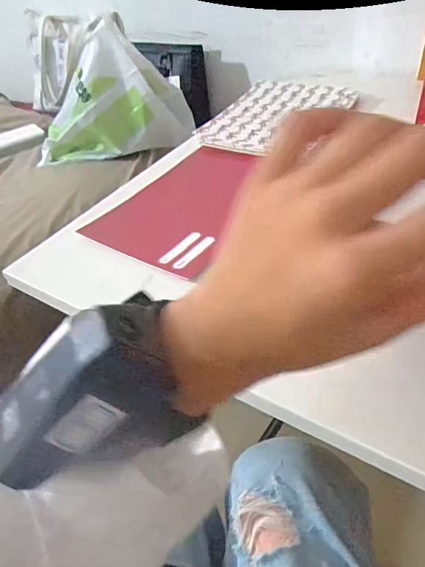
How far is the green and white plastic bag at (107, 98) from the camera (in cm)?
86.2
